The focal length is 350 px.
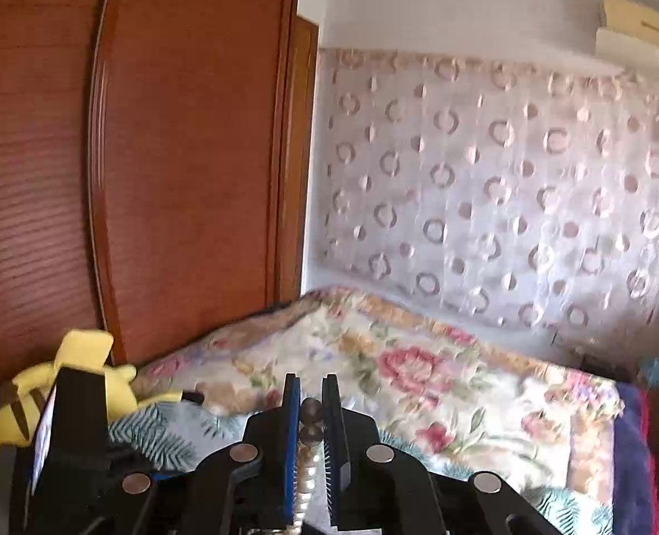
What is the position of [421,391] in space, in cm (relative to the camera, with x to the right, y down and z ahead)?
(27.5, 36.1, 94.6)

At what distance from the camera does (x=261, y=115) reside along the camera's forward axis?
115.1cm

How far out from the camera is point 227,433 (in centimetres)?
39.9

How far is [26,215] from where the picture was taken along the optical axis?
590mm

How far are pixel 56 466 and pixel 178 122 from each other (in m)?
0.995

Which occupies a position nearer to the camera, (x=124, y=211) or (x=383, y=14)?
(x=124, y=211)

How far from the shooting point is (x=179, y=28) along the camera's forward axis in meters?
0.768

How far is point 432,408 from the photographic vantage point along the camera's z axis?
87.1cm

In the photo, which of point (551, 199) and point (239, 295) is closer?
point (239, 295)

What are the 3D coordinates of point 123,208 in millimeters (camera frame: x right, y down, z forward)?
(-549, -172, 803)

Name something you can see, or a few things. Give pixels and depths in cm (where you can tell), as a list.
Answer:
- wooden wardrobe [33, 148]: 56.3 cm
- yellow plush toy [33, 400]: 45.0 cm
- necklace [305, 485]

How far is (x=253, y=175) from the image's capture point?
3.936 ft

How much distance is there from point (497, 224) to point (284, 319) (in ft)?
4.195

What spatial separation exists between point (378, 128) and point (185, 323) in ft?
5.221

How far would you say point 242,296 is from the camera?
4.238 ft

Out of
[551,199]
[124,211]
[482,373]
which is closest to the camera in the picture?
[124,211]

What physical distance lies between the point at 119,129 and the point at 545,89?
6.302 ft

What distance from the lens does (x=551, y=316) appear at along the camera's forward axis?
5.414 feet
